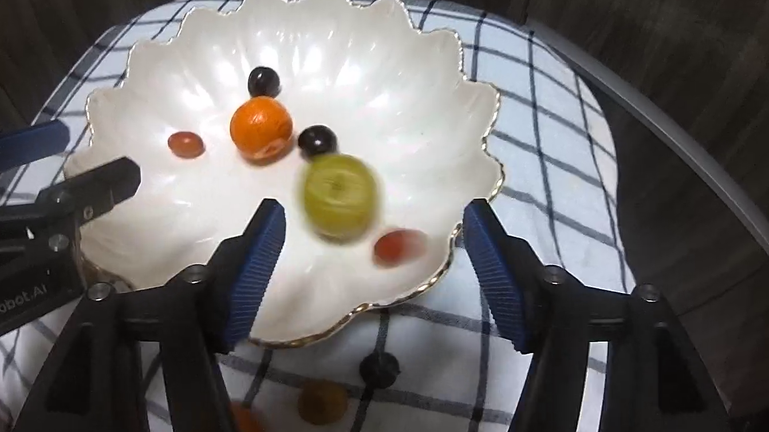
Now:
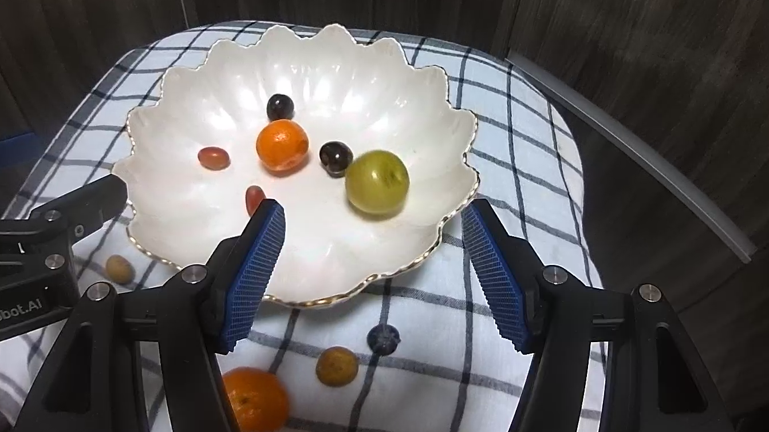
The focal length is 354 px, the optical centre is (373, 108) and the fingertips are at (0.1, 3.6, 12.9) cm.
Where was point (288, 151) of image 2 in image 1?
[267, 136]
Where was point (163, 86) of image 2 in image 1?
[130, 62]
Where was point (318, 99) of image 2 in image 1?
[308, 71]
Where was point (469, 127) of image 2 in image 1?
[490, 104]
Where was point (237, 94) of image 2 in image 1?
[214, 67]
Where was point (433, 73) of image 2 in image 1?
[444, 38]
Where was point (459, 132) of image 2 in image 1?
[477, 110]
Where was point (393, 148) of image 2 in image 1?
[396, 129]
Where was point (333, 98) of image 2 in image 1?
[326, 70]
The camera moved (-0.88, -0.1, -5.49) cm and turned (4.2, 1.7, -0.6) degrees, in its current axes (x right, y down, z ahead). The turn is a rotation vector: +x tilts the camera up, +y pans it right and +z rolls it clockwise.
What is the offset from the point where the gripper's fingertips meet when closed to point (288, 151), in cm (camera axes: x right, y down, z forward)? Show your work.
Match in image 1: (267, 136)
Lens distortion: small
Corrected for the turn = (267, 136) rotated by (-4.2, -1.7, 0.6) degrees = (254, 162)
Parallax in x = 254 − 288 = -34 px
Pixels from centre = 254 − 373 = -119 px
Depth = (focal length × move right − pixels from centre × move ahead) ÷ parallax = (354 × (-0.88) − (-119) × (-5.49)) ÷ (-34) = (-311.52 − 653.31) ÷ (-34) = -964.83 ÷ (-34) = 28.4 cm
Right of the camera ≈ -7.0 cm
Down from the camera ≈ 3.6 cm
Offset = (right, down, depth) − fingertips = (-7.0, 3.6, 28.4) − (0.1, 3.6, 12.9) = (-7.1, 0.0, 15.5) cm
Between the fingers? no
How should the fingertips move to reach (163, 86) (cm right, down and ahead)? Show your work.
Match in image 1: (130, 62)
Lens distortion: too large to triangulate
Depth ≈ 28.6 cm
Right of the camera ≈ -19.5 cm
Down from the camera ≈ -2.1 cm
Offset = (right, down, depth) − fingertips = (-19.5, -2.1, 28.6) − (0.1, 3.6, 12.9) = (-19.6, -5.7, 15.7) cm
Between the fingers? no
